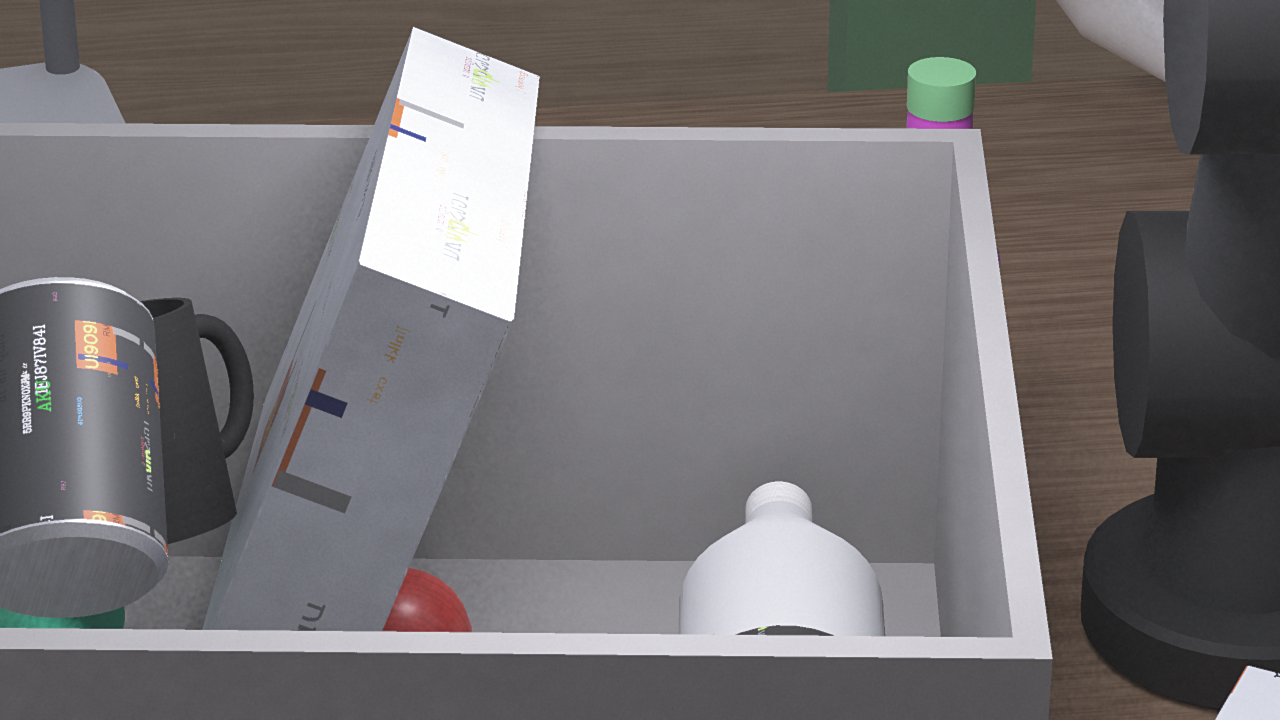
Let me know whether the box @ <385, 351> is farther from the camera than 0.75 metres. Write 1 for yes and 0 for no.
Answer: 1
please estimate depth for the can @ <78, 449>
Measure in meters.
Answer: about 1.30 metres
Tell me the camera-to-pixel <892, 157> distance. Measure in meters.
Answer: about 1.54 metres
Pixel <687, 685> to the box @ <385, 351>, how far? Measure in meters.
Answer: about 0.17 metres
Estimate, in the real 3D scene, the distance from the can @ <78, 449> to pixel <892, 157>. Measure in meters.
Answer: about 0.41 metres
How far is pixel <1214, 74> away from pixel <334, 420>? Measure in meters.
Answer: about 0.35 metres
